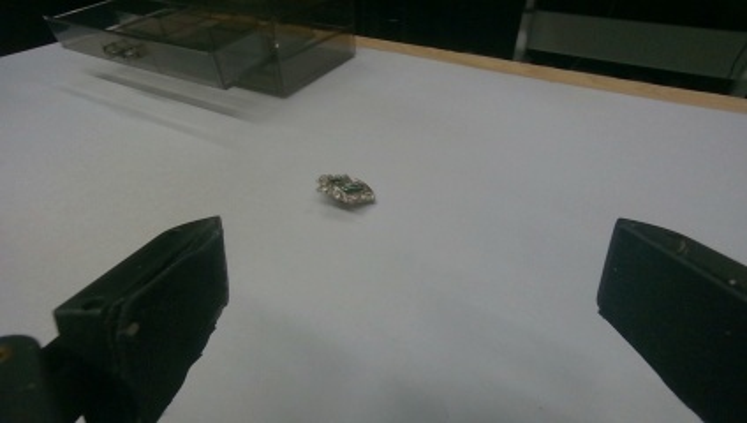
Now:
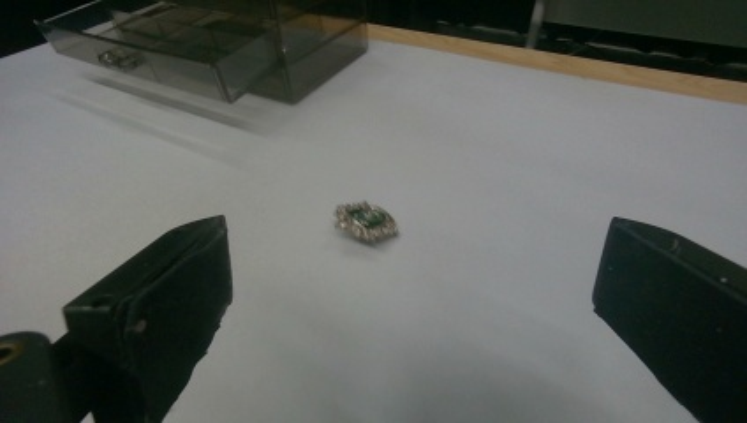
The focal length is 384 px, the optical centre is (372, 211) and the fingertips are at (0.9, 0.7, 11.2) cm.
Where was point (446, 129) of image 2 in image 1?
[425, 120]
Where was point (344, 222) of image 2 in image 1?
[326, 187]
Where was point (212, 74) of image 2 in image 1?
[209, 61]
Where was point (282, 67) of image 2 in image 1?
[275, 62]
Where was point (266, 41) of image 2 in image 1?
[260, 38]
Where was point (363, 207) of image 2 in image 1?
[344, 178]
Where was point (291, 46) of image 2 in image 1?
[284, 45]
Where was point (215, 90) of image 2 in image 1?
[212, 76]
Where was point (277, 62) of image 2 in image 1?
[270, 57]
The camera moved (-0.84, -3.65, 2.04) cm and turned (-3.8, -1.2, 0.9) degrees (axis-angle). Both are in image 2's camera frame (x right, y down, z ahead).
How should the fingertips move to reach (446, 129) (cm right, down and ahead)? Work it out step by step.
Same point in image 1: (425, 120)
Lens distortion: small
With the camera's turn undone = (425, 120) rotated by (3.8, 1.2, -0.9) degrees = (433, 91)
Disparity in y = 91 − 129 = -38 px
Pixels from centre = 91 − 211 = -120 px
Depth = (focal length × move down − pixels from centre × move ahead) ÷ disparity = (384 × (-3.65) − (-120) × 2.04) ÷ (-38) = (-1401.6 − (-244.8)) ÷ (-38) = -1156.8 ÷ (-38) = 30.4 cm
Right of the camera = (x − centre x) × depth ÷ focal length = (446 − 372) × 30.4 ÷ 384 = 5.9 cm
Down from the camera = (y − centre y) × depth ÷ focal length = (129 − 211) × 30.4 ÷ 384 = -6.5 cm
From the fingertips = (right, down, depth) − fingertips = (5.9, -6.5, 30.4) − (0.9, 0.7, 11.2) = (5.0, -7.2, 19.2) cm
Between the fingers? no
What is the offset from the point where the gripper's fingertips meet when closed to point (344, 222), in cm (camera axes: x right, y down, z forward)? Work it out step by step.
Same point in image 1: (326, 187)
Lens distortion: small
With the camera's turn undone = (326, 187) rotated by (3.8, 1.2, -0.9) degrees = (333, 162)
Disparity in y = 162 − 222 = -60 px
Pixels from centre = 162 − 211 = -49 px
Depth = (focal length × move down − pixels from centre × move ahead) ÷ disparity = (384 × (-3.65) − (-49) × 2.04) ÷ (-60) = (-1401.6 − (-99.96)) ÷ (-60) = -1301.64 ÷ (-60) = 21.7 cm
Right of the camera = (x − centre x) × depth ÷ focal length = (344 − 372) × 21.7 ÷ 384 = -1.6 cm
Down from the camera = (y − centre y) × depth ÷ focal length = (222 − 211) × 21.7 ÷ 384 = 0.6 cm
From the fingertips = (right, down, depth) − fingertips = (-1.6, 0.6, 21.7) − (0.9, 0.7, 11.2) = (-2.5, -0.1, 10.5) cm
Between the fingers? no
